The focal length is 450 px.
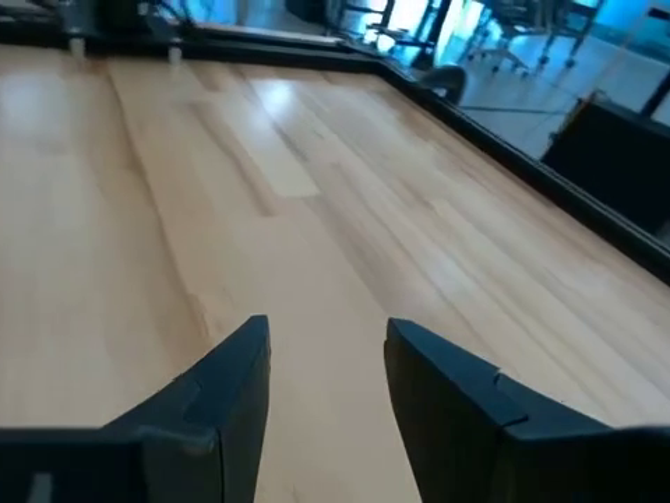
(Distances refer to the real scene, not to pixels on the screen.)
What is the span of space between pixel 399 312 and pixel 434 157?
26.5 cm

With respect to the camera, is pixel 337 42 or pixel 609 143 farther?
pixel 609 143

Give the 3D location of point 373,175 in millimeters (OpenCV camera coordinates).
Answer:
(34, -71, 427)

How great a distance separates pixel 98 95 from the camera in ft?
1.34

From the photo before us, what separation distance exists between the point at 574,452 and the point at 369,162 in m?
0.41

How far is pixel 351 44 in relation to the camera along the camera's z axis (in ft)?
2.38

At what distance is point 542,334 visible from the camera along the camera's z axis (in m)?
0.31

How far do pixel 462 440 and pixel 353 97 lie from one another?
1.854ft

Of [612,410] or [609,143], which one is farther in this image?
[609,143]

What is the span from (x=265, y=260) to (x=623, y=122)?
2.33 m

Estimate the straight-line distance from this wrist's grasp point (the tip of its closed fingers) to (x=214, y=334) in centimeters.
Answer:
14.0

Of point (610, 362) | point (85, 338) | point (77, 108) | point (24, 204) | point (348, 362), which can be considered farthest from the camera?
point (77, 108)

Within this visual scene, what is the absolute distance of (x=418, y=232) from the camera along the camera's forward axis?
370mm

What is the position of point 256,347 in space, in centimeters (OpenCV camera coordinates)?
(-1.5, 1.8, 8.5)

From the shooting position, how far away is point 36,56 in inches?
17.15

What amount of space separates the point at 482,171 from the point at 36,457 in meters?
0.52

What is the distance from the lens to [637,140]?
209.1cm

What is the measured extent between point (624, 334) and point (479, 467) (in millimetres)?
328

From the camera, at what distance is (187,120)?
16.28 inches

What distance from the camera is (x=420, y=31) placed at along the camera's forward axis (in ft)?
14.06

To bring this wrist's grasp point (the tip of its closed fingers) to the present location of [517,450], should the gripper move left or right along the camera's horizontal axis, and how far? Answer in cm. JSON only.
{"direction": "right", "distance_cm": 2.3}

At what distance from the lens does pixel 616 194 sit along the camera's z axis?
2176mm

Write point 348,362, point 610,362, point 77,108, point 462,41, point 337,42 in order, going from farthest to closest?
1. point 462,41
2. point 337,42
3. point 77,108
4. point 610,362
5. point 348,362

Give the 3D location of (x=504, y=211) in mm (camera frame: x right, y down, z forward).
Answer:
(158, -37, 443)

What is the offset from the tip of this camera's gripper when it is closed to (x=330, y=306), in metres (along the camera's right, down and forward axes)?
(-0.003, 0.014, 0.164)

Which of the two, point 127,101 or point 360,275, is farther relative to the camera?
point 127,101

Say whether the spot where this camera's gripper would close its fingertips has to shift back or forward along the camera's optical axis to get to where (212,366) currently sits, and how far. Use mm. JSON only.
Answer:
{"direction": "back", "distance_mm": 34}
